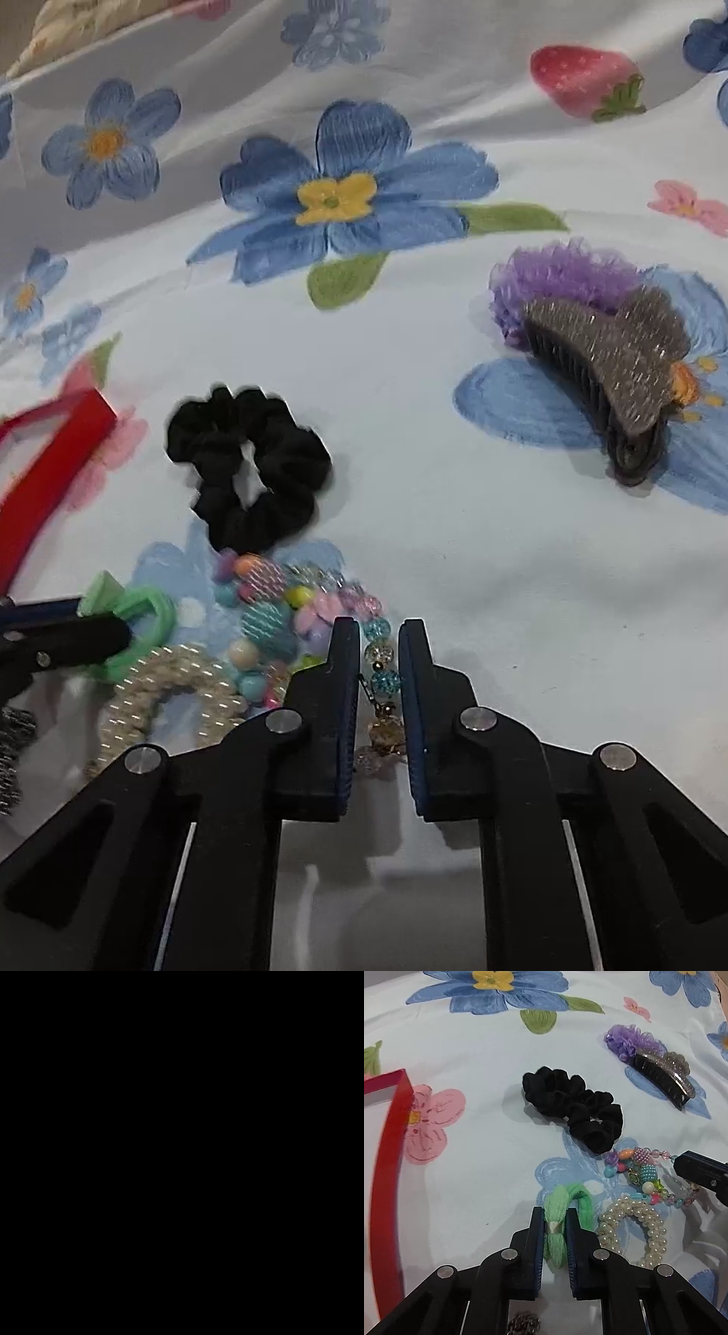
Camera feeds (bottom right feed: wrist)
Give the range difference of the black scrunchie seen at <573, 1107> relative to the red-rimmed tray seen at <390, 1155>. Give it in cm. Approximately 4 centimetres.
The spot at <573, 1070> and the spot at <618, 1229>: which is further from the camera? The spot at <573, 1070>.
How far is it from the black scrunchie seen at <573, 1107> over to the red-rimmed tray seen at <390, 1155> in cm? Approximately 14 centimetres.
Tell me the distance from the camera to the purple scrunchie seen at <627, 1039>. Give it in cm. Approximately 23 centimetres.
